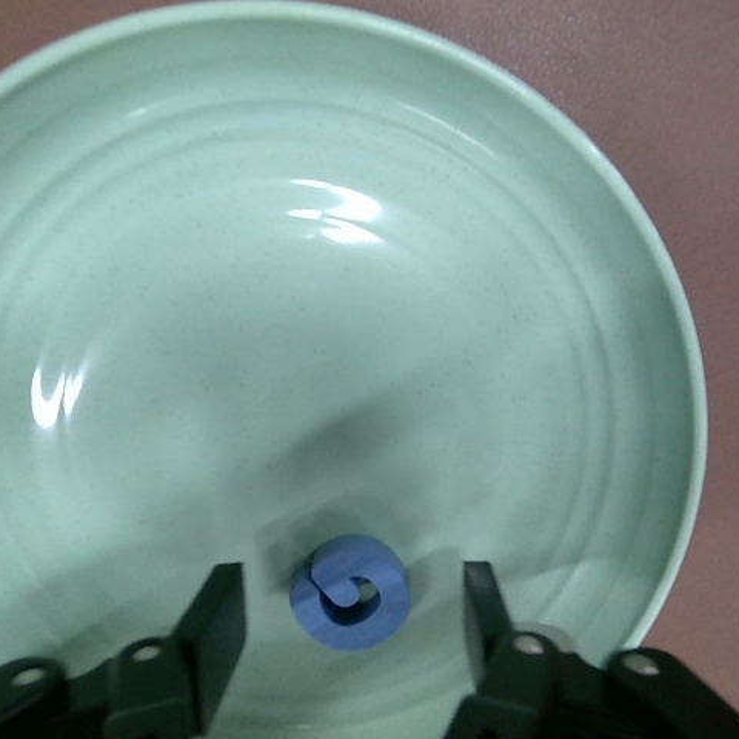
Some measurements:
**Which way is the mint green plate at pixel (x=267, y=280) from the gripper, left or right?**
left

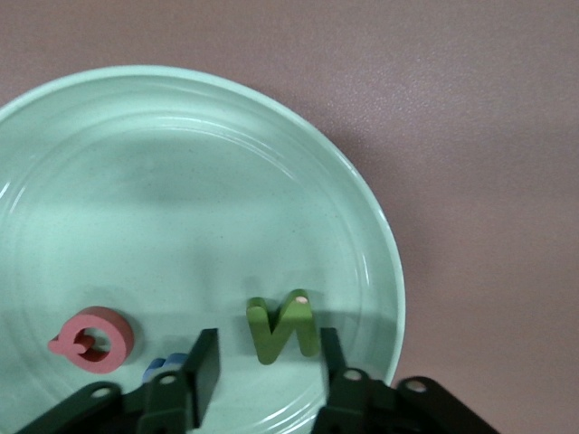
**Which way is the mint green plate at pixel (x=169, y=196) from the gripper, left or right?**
left

